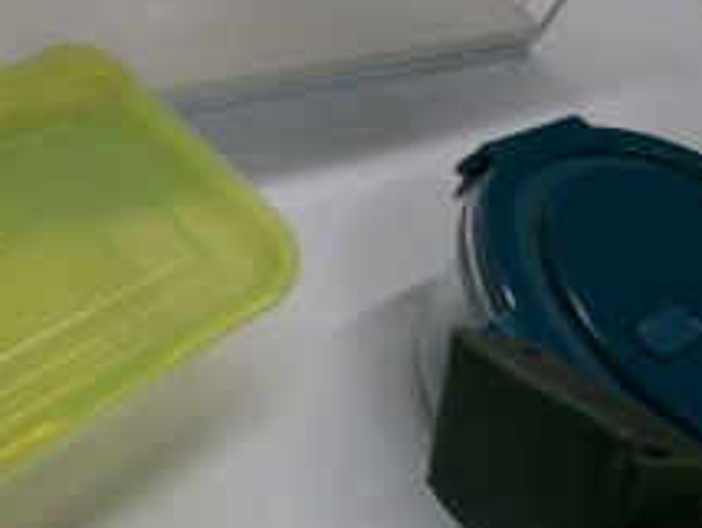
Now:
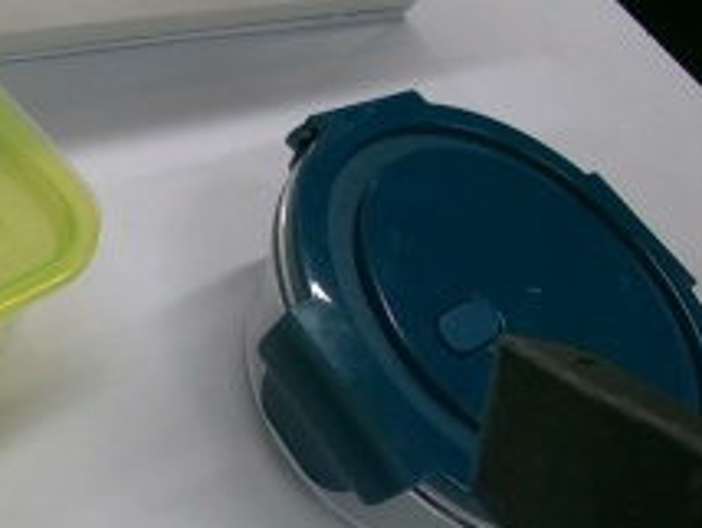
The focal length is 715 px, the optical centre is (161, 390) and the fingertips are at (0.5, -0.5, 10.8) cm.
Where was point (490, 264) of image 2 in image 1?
[678, 273]
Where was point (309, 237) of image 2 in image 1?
[501, 254]
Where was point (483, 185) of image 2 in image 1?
[660, 200]
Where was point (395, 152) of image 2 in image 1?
[568, 173]
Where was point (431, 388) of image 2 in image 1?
[637, 391]
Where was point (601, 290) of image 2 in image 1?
out of view
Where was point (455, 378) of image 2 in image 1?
[660, 380]
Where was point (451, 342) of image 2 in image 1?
[651, 347]
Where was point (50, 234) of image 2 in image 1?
[252, 262]
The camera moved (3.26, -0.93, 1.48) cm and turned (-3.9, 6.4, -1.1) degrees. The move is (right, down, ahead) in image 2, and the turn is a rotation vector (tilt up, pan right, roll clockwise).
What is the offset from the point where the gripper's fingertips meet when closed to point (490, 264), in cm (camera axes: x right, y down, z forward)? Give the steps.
Same point in image 1: (678, 273)
Lens distortion: small
Without the rotation = (678, 273) rotated by (3.9, -6.4, 1.1) degrees = (573, 241)
Shift in x = 573 − 490 = 83 px
Pixels from centre = 573 − 161 = 412 px
Depth = (focal length × move right − pixels from centre × move ahead) ÷ shift = (715 × 3.26 − 412 × 1.48) ÷ 83 = (2330.9 − 609.76) ÷ 83 = 1721.14 ÷ 83 = 20.7 cm
Right of the camera = (x − centre x) × depth ÷ focal length = (490 − 161) × 20.7 ÷ 715 = 9.5 cm
Down from the camera = (y − centre y) × depth ÷ focal length = (264 − 390) × 20.7 ÷ 715 = -3.6 cm
Offset = (right, down, depth) − fingertips = (9.5, -3.6, 20.7) − (0.5, -0.5, 10.8) = (9.0, -3.1, 9.9) cm
Would the fingertips close on that exact spot? no
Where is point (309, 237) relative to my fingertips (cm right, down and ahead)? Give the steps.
Same point in image 1: (501, 254)
Lens distortion: small
Without the rotation = (501, 254) rotated by (3.9, -6.4, 1.1) degrees = (415, 216)
Shift in x = 415 − 309 = 106 px
Pixels from centre = 415 − 161 = 254 px
Depth = (focal length × move right − pixels from centre × move ahead) ÷ shift = (715 × 3.26 − 254 × 1.48) ÷ 106 = (2330.9 − 375.92) ÷ 106 = 1954.98 ÷ 106 = 18.4 cm
Right of the camera = (x − centre x) × depth ÷ focal length = (309 − 161) × 18.4 ÷ 715 = 3.8 cm
Down from the camera = (y − centre y) × depth ÷ focal length = (237 − 390) × 18.4 ÷ 715 = -3.9 cm
Offset = (right, down, depth) − fingertips = (3.8, -3.9, 18.4) − (0.5, -0.5, 10.8) = (3.3, -3.4, 7.6) cm
Would the fingertips close on that exact spot? no
